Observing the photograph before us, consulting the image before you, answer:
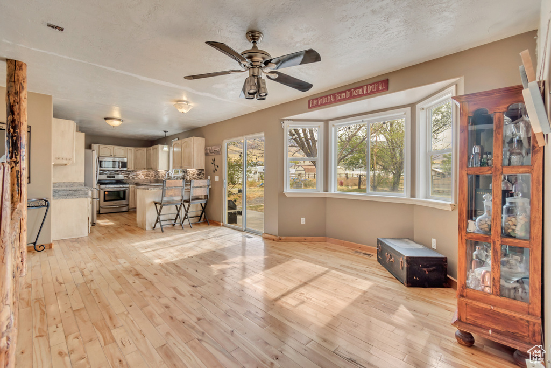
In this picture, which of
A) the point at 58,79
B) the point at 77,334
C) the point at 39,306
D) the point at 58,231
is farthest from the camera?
the point at 58,231

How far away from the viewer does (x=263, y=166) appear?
478 centimetres

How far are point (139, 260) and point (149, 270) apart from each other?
1.51ft

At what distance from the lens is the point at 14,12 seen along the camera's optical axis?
194 centimetres

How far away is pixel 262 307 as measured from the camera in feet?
7.14

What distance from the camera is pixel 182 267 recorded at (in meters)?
3.12

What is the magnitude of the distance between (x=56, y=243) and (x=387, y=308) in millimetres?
4997

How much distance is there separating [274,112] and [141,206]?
11.2 feet

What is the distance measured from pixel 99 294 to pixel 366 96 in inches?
146

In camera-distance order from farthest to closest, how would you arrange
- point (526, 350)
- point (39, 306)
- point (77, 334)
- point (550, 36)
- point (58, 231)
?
point (58, 231)
point (39, 306)
point (77, 334)
point (526, 350)
point (550, 36)

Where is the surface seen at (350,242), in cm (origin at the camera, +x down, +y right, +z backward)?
(93, 120, -400)

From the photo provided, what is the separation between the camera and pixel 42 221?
3.77m

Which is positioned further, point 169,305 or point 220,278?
point 220,278

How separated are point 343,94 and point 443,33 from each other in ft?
4.56

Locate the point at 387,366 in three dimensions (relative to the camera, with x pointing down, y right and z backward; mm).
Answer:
(1098, 678, -1515)

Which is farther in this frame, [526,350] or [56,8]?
[56,8]

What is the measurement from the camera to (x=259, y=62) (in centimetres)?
215

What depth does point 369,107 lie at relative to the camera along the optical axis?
3.59 metres

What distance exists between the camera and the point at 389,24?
6.82 ft

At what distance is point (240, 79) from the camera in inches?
128

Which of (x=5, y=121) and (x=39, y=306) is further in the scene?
(x=5, y=121)

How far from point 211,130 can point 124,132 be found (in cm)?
301

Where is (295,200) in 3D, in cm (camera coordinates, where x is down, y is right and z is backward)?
(29, 34, -436)
